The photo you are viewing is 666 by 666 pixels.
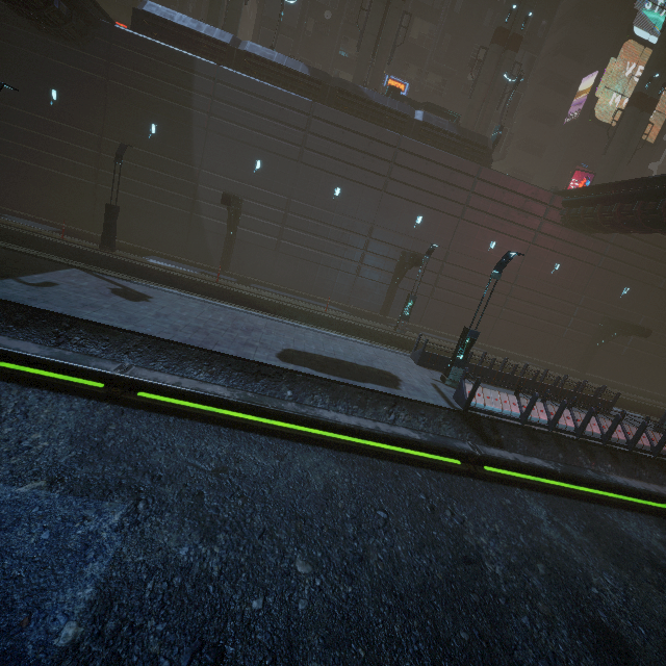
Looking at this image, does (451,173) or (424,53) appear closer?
(451,173)

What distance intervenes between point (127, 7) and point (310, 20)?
1467cm

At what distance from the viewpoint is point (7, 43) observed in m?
19.0

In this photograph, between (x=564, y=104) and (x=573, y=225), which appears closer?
(x=573, y=225)

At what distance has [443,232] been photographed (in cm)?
2433

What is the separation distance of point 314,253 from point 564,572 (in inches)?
817

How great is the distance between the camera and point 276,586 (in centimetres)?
520

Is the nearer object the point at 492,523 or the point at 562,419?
the point at 492,523

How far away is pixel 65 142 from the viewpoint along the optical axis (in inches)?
808

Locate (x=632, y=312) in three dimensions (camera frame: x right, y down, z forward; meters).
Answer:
(24.57, -1.67, 27.34)

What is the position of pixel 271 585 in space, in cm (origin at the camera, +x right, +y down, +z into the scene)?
(-97, 393, 519)

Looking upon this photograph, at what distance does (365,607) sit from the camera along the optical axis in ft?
17.4

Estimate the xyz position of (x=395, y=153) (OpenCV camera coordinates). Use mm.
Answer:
(4248, -12112, 22469)

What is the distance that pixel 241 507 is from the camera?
6402mm

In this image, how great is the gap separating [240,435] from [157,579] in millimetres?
3771

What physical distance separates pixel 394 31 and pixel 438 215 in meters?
13.6

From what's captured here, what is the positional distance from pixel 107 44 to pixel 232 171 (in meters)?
9.24

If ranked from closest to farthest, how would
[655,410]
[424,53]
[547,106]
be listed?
[655,410]
[424,53]
[547,106]

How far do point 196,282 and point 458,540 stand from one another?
16.1 m

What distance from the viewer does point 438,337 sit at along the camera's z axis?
927 inches

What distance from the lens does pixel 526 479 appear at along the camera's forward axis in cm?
1023

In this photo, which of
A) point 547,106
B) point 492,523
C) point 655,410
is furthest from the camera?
point 547,106

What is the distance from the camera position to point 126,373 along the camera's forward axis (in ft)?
27.0
